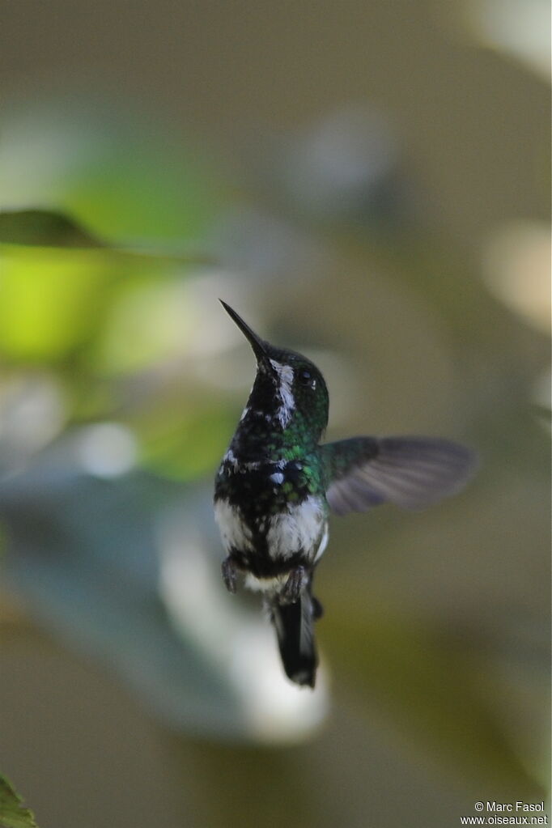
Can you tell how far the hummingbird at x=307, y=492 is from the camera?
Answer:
I'd estimate 32.5 centimetres.
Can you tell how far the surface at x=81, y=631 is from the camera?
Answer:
I'd estimate 46.7 centimetres.
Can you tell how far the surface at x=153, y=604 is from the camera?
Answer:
I'd estimate 48.5 centimetres.
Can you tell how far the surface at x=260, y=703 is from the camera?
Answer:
I'd estimate 46.9 centimetres.
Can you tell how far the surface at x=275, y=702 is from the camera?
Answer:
I'd estimate 47.8 centimetres.
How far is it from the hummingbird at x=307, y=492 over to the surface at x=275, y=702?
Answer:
Straight line: 16.9 centimetres.
